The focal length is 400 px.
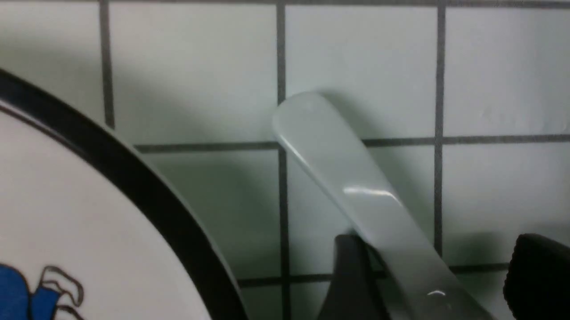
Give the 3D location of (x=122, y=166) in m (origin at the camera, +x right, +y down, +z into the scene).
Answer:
(-0.034, 0.000, 0.083)

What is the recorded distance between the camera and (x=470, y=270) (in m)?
0.117

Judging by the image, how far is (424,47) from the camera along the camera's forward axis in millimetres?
109

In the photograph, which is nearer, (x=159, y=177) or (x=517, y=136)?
(x=159, y=177)

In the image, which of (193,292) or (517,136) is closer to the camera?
(193,292)

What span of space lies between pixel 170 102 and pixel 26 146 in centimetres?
3.3

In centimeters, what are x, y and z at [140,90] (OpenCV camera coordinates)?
(-3.7, -1.9, 10.2)

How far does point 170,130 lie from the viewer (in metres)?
0.104

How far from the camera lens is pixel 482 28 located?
0.110m

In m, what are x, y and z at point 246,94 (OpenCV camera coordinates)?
(-0.010, -0.019, 0.105)

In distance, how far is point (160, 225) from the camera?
0.085m

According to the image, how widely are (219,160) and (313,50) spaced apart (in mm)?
38

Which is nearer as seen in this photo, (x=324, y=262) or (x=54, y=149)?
(x=54, y=149)

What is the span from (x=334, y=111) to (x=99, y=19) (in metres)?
0.062

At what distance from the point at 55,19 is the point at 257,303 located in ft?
0.291

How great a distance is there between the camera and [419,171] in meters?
0.113

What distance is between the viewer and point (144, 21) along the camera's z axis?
0.100 m

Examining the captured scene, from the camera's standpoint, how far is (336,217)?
0.365 ft

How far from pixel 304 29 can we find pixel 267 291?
71mm

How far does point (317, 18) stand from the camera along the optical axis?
105 mm

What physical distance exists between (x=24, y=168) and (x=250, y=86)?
0.184 ft
